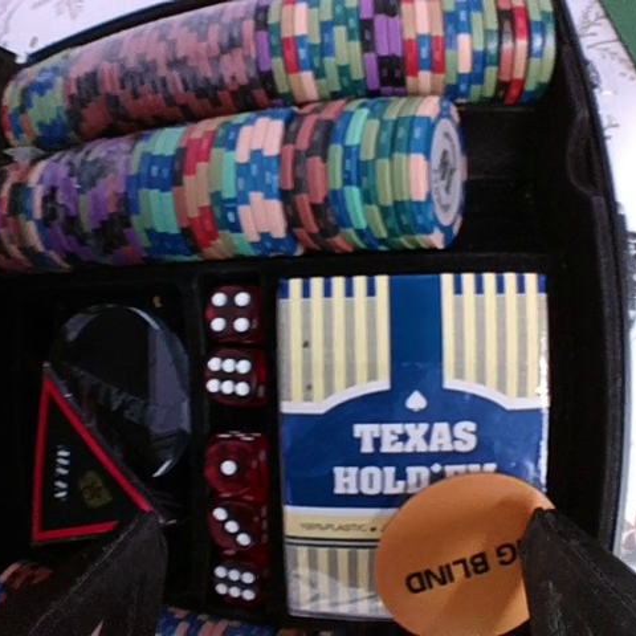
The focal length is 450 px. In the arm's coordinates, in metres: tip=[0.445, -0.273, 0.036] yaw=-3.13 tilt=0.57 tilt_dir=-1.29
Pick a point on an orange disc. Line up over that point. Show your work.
Orange disc: at (447, 562)
Going straight down, the gripper lands at: (350, 526)
Gap right in the picture ≈ 0.024 m
Gap up in the picture ≈ -0.008 m
Picture right, in the arm's axes = (cos(yaw), sin(yaw)) = (cos(-3.13), sin(-3.13)) = (-1.000, -0.012)
Picture up, in the arm's axes = (-sin(yaw), cos(yaw)) = (0.012, -1.000)
Move = gap right · picture right + gap up · picture up = 0.024 · (-1.000, -0.012) + (-0.008) · (0.012, -1.000) = (-0.024, 0.008) m
Goal = tip + move = (0.445, -0.273) + (-0.024, 0.008) = (0.421, -0.265) m
Distance to move = √((-0.024)² + 0.008²) = 0.025 m
Lined up before the move (within 0.02 m)? 0.025 ≥ 0.02, so no
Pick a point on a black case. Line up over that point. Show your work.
Black case: at (541, 208)
Going straight down, the gripper lands at: (350, 526)
Gap right in the picture ≈ 0.053 m
Gap up in the picture ≈ 0.082 m
Picture right, in the arm's axes = (cos(yaw), sin(yaw)) = (cos(-3.13), sin(-3.13)) = (-1.000, -0.012)
Picture up, in the arm's axes = (-sin(yaw), cos(yaw)) = (0.012, -1.000)
Move = gap right · picture right + gap up · picture up = 0.053 · (-1.000, -0.012) + 0.082 · (0.012, -1.000) = (-0.052, -0.083) m
Goal = tip + move = (0.445, -0.273) + (-0.052, -0.083) = (0.393, -0.356) m
Distance to move = √((-0.052)² + (-0.083)²) = 0.098 m
Lined up before the move (within 0.02 m)? 0.098 ≥ 0.02, so no
